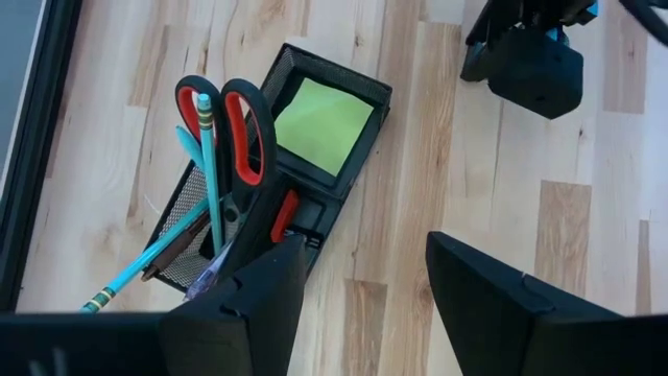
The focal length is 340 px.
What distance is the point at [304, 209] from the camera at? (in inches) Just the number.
12.7
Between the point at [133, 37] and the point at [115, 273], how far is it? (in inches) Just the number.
9.6
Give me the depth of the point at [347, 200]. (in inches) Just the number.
12.7
